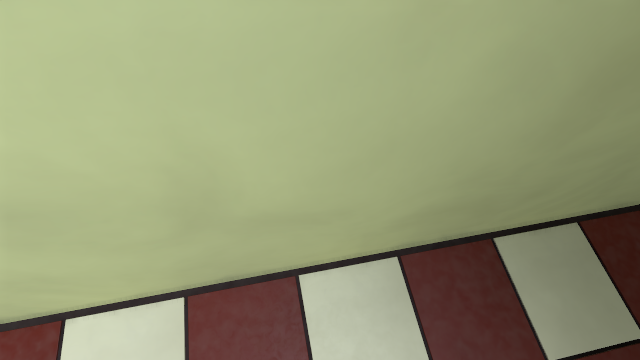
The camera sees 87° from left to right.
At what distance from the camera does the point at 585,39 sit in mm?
450

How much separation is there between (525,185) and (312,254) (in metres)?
0.649

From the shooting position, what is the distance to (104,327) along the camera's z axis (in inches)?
43.00

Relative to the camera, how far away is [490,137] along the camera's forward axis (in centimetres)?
63.8

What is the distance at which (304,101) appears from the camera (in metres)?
0.447

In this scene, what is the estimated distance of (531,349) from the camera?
113.0 centimetres

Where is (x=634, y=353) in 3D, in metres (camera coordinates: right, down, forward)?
(1.056, 0.583, 1.142)

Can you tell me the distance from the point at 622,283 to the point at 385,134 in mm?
1308

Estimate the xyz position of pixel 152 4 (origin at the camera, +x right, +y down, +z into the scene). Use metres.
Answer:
(-0.146, -0.153, 0.297)

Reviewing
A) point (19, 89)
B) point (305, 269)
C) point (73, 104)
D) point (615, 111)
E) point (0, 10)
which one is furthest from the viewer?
point (305, 269)

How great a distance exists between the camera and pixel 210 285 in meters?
1.182

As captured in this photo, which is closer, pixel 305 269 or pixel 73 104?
pixel 73 104

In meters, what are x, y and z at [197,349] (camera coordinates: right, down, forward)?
(-0.388, 0.537, 1.077)

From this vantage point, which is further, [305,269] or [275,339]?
[305,269]

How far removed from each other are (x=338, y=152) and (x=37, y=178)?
44.1 centimetres

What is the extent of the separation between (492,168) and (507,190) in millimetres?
205

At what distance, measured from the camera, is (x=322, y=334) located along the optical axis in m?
1.117

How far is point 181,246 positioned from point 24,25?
1.972 feet

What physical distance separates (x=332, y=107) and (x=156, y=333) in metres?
1.017

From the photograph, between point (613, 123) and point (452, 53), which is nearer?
point (452, 53)

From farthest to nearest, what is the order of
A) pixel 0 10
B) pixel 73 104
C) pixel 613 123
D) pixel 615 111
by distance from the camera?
pixel 613 123, pixel 615 111, pixel 73 104, pixel 0 10

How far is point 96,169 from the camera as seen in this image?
1.592 feet

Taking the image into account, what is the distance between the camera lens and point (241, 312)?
1136 mm
